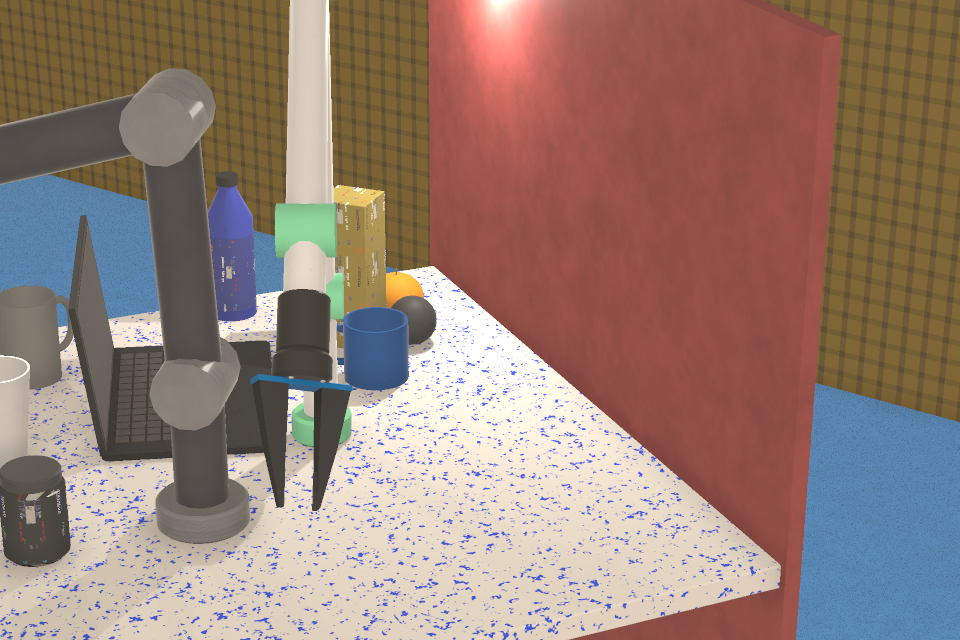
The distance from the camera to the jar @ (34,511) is 2.21 metres.
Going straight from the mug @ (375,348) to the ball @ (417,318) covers 0.13 metres.
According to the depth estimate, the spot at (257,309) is 2.90 metres from the camera.
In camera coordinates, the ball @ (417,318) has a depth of 2.75 metres.
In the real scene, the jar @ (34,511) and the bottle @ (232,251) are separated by 0.70 metres, point to point.
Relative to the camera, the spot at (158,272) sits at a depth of 2.19 metres.
